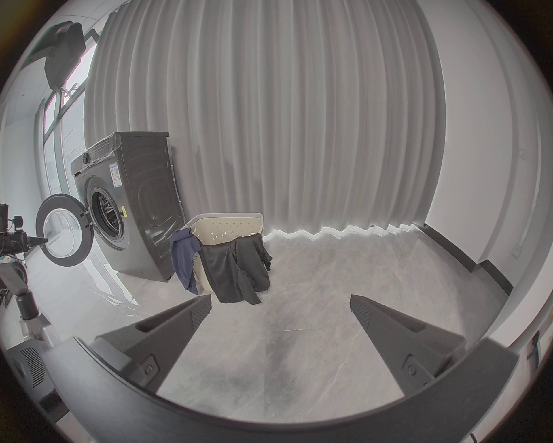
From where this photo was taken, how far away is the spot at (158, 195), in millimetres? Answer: 704 mm
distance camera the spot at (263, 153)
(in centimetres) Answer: 90.3 cm
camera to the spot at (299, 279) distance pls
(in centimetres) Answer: 80.8 cm
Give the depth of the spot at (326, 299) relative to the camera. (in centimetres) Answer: 68.0 cm
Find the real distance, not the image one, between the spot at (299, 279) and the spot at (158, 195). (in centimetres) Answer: 93.5 cm
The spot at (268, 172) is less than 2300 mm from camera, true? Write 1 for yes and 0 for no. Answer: 1
